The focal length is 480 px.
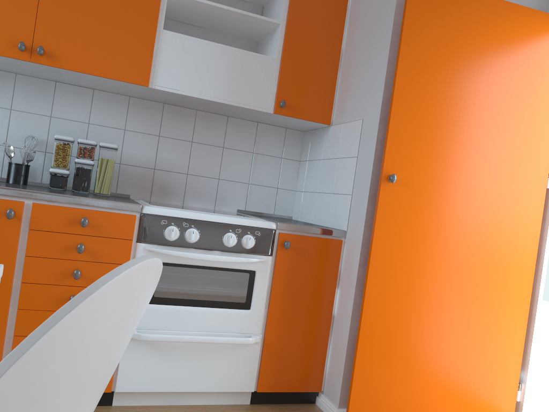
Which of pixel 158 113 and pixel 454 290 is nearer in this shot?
pixel 454 290

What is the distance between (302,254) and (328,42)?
118cm

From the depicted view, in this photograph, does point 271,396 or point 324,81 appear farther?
point 324,81

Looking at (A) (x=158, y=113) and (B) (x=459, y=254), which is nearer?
(B) (x=459, y=254)

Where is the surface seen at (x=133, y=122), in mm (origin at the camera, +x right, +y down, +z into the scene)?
(-696, -428, 2604)

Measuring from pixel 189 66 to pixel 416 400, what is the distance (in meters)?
1.90

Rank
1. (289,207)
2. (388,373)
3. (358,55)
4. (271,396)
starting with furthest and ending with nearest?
(289,207) → (358,55) → (271,396) → (388,373)

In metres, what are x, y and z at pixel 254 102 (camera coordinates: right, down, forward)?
(-0.03, -0.51, 2.47)

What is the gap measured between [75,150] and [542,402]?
6.48 metres

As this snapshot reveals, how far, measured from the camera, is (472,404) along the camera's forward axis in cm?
223

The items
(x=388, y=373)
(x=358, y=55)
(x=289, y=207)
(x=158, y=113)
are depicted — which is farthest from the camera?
(x=289, y=207)

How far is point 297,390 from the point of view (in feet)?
7.43

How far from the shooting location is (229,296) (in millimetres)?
2134

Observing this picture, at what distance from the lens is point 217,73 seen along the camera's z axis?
7.86 feet

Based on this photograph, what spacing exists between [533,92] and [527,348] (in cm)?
123

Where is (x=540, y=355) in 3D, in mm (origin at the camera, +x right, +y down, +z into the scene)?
(5056, 2787, 8564)

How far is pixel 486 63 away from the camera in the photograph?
2.18 metres

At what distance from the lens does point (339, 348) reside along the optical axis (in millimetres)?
2240

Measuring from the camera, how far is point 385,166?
6.80 ft

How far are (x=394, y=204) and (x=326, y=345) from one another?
0.77m

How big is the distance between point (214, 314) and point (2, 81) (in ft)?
5.16

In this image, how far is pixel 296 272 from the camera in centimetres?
223

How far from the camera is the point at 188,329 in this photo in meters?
2.08
